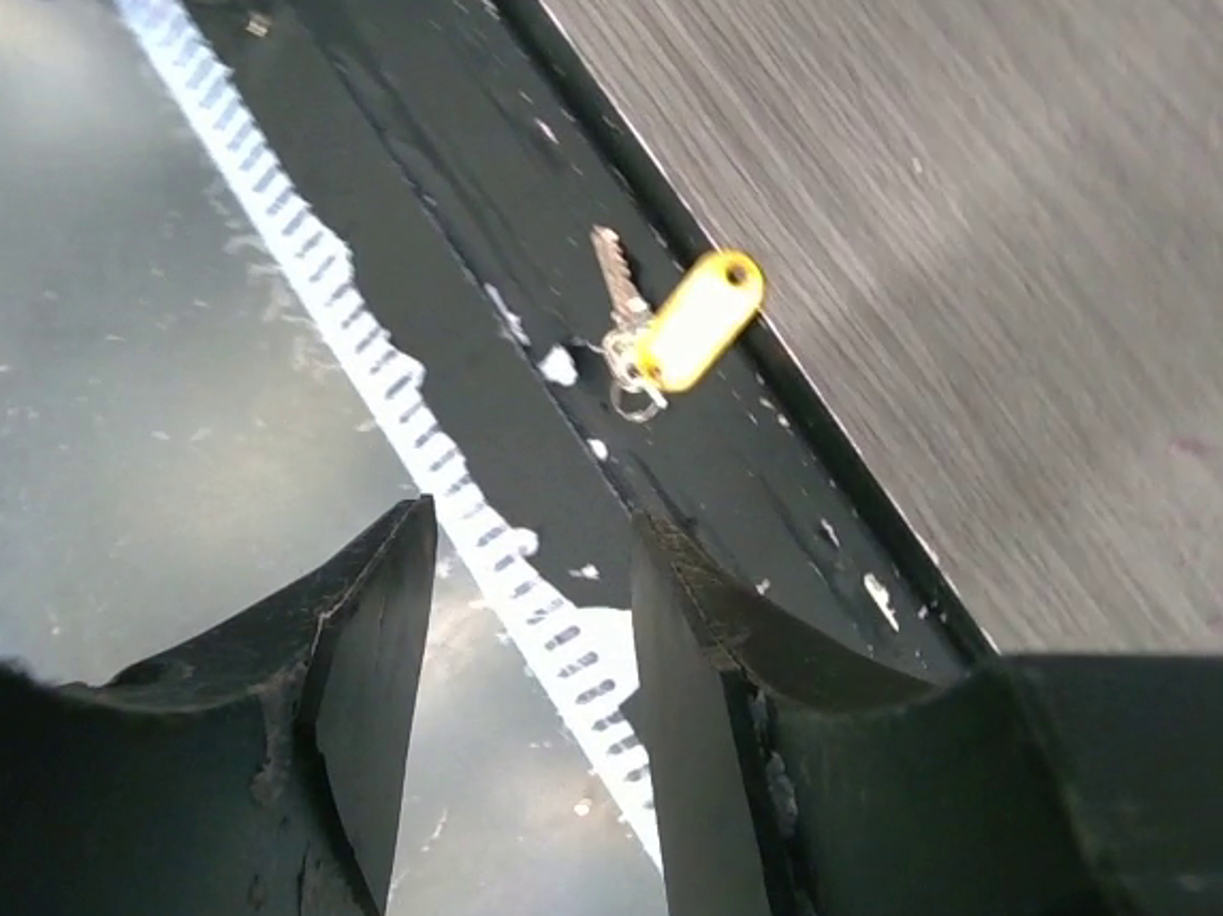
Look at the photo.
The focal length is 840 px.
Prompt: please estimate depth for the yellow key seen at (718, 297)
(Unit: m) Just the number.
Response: 0.253

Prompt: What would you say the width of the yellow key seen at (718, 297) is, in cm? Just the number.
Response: 2.4

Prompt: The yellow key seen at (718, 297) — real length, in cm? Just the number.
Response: 4.7

